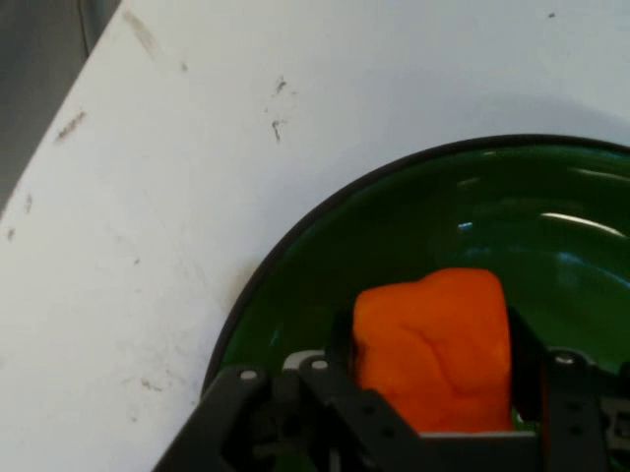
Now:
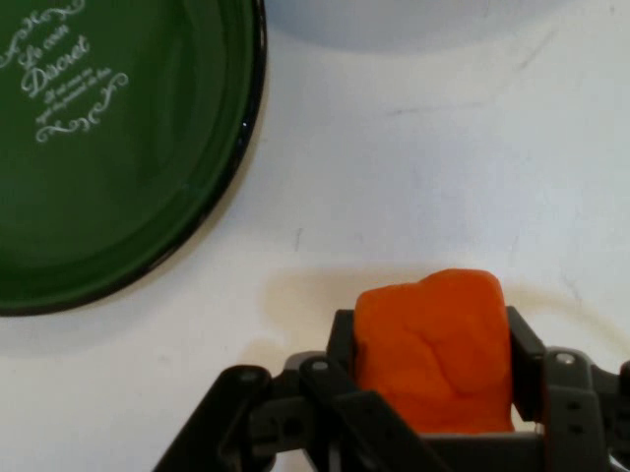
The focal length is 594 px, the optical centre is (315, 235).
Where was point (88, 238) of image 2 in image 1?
out of view
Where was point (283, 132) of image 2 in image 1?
out of view
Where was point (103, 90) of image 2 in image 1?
out of view
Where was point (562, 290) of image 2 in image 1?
out of view
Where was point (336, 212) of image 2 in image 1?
out of view
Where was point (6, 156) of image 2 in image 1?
out of view
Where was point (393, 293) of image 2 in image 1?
moved
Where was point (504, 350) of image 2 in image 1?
moved
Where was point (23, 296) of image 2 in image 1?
out of view
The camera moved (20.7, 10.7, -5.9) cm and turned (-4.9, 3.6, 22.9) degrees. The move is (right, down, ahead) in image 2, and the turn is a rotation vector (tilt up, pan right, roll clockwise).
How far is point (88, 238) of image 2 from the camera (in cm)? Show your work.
Match in image 1: out of view, so can't triangulate
Estimated depth ≈ 27.8 cm
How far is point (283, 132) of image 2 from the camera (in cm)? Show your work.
Match in image 1: out of view, so can't triangulate
Estimated depth ≈ 26.8 cm
